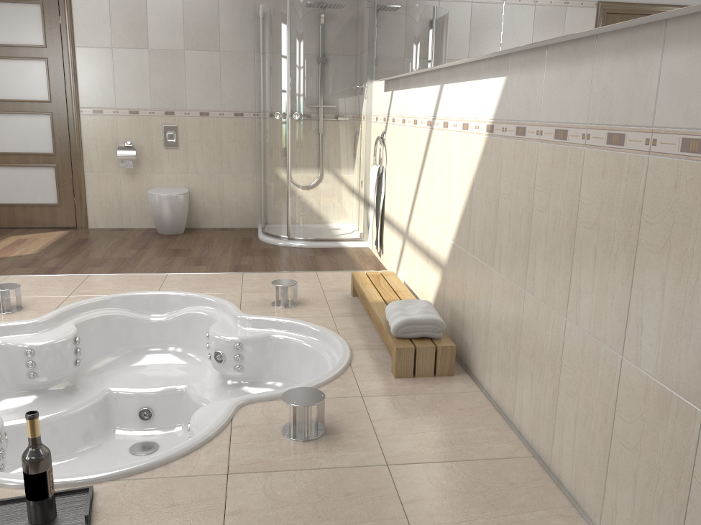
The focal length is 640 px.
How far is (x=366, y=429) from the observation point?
225 cm

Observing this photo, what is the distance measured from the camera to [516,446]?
216cm

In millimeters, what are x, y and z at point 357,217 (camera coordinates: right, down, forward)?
(59, -371, 5225)

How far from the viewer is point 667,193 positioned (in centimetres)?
143

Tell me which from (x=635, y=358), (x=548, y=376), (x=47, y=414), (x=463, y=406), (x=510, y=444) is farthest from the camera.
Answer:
(x=47, y=414)

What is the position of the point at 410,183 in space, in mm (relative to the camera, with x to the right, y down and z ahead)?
(359, -470, 3800)

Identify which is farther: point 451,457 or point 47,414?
point 47,414

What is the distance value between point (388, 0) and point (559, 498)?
3.16 metres

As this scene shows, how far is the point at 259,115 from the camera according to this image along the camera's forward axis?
227 inches

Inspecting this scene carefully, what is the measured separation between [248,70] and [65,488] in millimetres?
4488

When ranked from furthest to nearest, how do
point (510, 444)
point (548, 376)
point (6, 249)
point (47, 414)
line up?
point (6, 249) > point (47, 414) > point (510, 444) > point (548, 376)

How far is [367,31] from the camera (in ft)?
16.1

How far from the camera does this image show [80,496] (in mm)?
1802

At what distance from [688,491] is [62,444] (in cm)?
284

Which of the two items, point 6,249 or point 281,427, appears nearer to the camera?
point 281,427

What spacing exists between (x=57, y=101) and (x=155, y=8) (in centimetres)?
117

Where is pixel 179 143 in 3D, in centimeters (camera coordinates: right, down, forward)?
(-154, -107, 572)

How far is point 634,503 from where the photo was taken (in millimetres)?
1566

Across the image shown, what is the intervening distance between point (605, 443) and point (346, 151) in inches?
147

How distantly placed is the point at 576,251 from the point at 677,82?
57 cm

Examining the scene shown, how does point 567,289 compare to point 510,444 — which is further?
point 510,444

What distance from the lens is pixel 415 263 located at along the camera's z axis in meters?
3.70

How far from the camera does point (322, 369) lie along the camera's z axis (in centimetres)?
311
